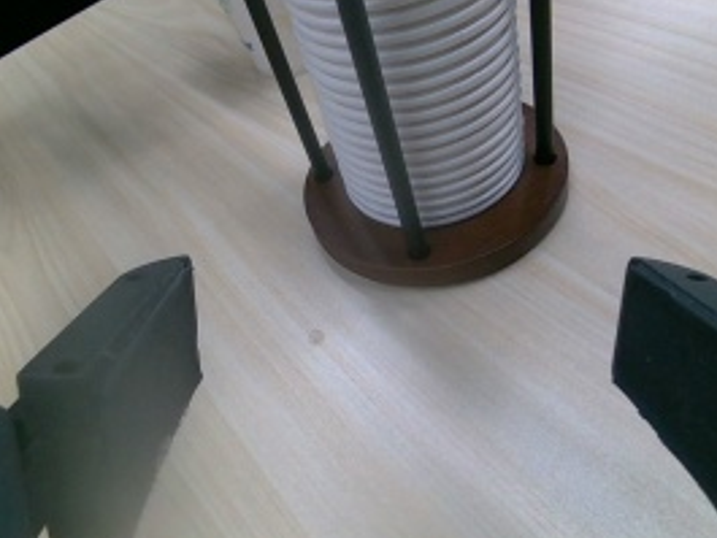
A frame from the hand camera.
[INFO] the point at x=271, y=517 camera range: 17.9 centimetres
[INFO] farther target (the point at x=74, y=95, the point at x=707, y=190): the point at x=74, y=95
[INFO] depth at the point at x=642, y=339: 8.9 centimetres
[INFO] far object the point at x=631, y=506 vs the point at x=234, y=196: the point at x=234, y=196
